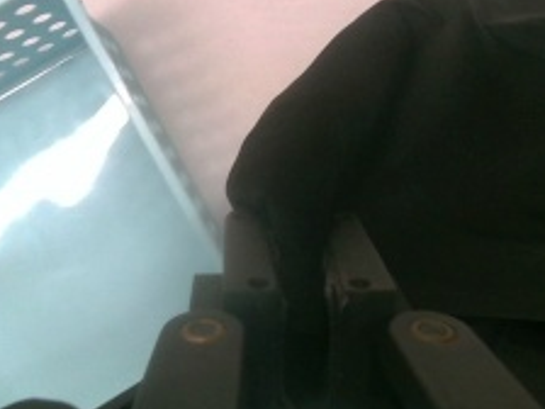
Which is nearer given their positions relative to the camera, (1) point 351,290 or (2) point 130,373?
(1) point 351,290

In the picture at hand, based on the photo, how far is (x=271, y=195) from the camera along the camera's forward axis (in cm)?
10.8

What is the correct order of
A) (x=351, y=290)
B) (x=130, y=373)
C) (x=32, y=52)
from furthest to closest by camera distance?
(x=130, y=373), (x=32, y=52), (x=351, y=290)

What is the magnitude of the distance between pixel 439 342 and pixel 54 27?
0.759ft

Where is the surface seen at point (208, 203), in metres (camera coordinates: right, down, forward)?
(-0.037, -0.001, 0.299)

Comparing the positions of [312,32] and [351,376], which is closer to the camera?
[351,376]

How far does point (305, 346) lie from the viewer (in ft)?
0.304

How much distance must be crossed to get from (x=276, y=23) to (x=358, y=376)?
0.239 m

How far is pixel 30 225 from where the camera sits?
0.959 feet

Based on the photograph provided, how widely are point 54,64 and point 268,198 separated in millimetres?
219

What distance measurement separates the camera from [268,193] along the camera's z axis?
108 mm

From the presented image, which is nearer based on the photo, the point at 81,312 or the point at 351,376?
the point at 351,376

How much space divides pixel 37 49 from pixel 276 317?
0.228 metres

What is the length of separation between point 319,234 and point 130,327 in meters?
0.231

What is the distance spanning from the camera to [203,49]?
0.285 m

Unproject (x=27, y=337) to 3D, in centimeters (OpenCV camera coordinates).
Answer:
(-14.6, 7.9, 30.3)

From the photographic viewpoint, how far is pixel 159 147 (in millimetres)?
212

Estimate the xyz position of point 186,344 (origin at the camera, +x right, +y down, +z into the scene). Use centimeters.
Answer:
(-1.2, 1.9, 6.9)

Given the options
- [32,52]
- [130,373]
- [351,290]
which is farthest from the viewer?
[130,373]

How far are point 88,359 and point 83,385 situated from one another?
18 millimetres

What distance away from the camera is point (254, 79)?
28.9 cm

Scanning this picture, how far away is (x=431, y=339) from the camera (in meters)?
0.072

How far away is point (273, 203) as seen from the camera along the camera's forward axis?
0.107 metres
